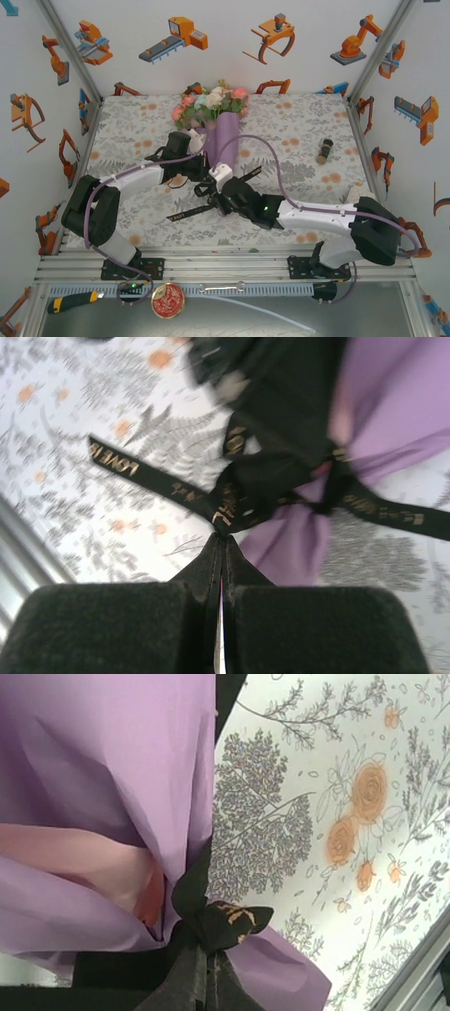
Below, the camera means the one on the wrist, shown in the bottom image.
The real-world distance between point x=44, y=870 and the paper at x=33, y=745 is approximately 35 mm.
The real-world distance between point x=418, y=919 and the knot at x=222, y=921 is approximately 297 mm.
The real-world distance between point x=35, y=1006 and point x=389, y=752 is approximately 283 mm.
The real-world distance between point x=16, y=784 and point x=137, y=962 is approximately 67 mm.
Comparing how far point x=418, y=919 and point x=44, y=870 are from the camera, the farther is point x=418, y=919.
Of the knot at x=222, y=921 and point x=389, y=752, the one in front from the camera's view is the knot at x=222, y=921.
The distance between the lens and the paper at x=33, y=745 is 134 mm.
